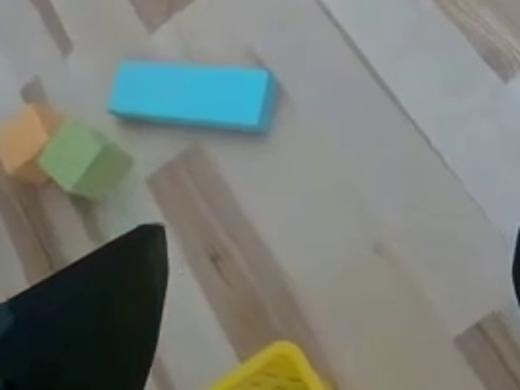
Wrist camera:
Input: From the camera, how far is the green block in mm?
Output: 325
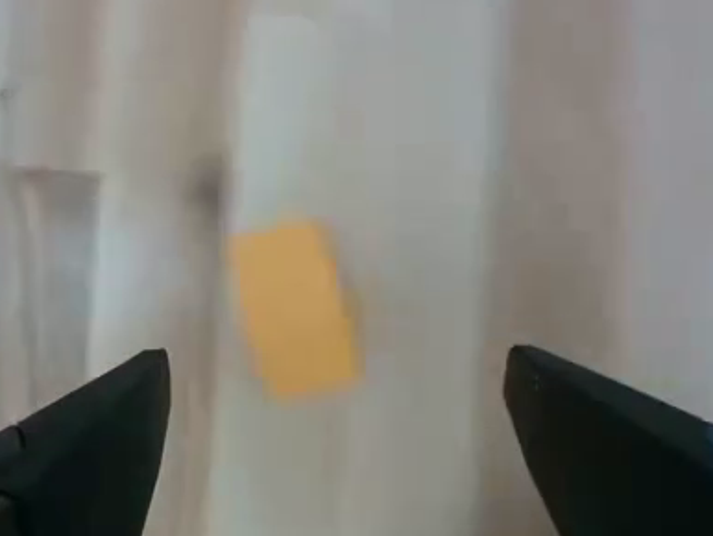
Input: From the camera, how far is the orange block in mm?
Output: 199
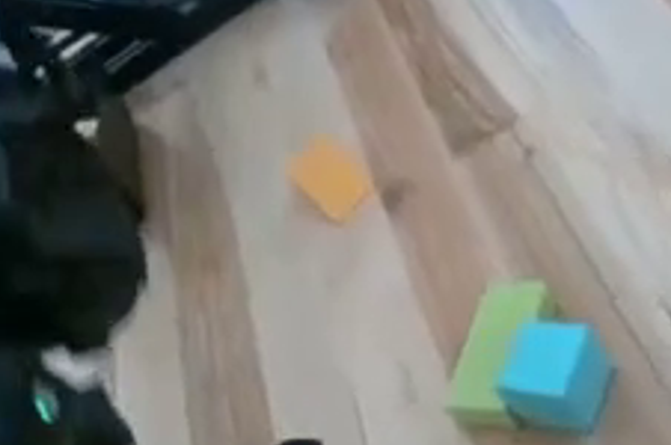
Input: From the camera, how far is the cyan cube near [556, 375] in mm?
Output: 350
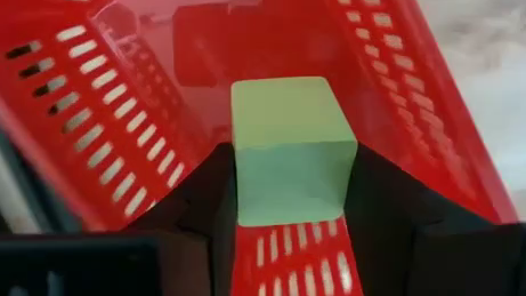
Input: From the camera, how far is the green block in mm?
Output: 88
